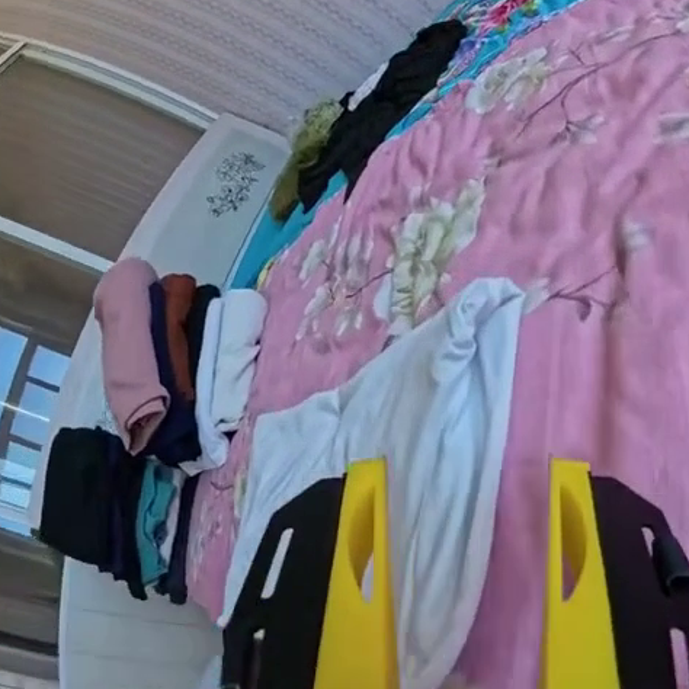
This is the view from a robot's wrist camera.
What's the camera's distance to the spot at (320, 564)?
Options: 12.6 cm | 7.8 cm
7.8 cm
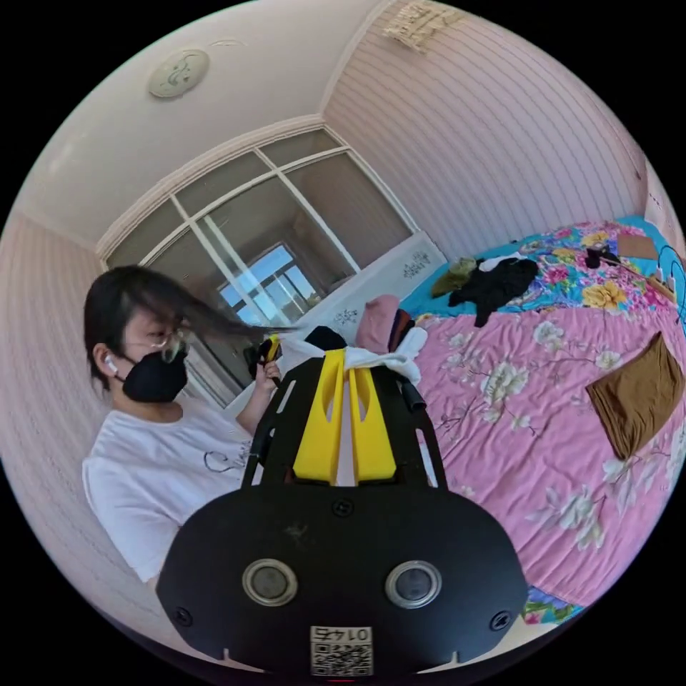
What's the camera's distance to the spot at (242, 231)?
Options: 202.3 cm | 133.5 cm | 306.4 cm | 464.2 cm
133.5 cm
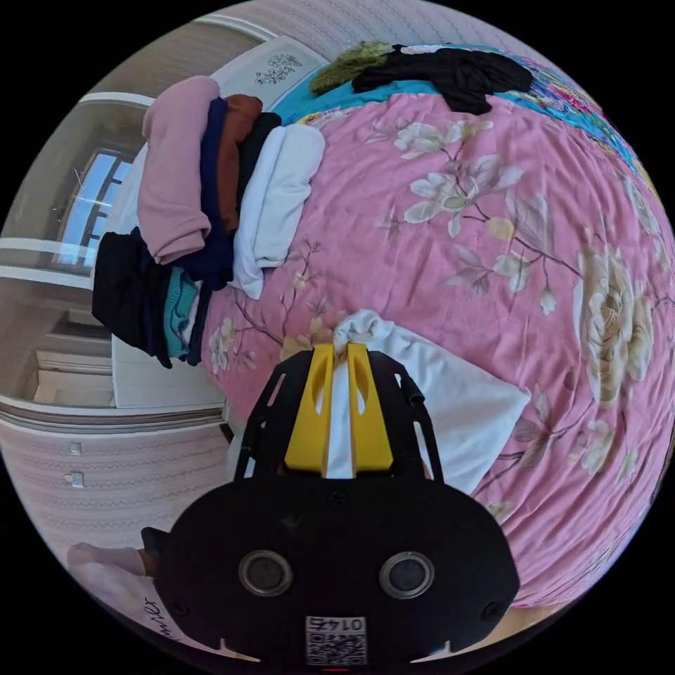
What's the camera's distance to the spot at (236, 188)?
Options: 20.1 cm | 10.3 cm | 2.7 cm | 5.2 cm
20.1 cm
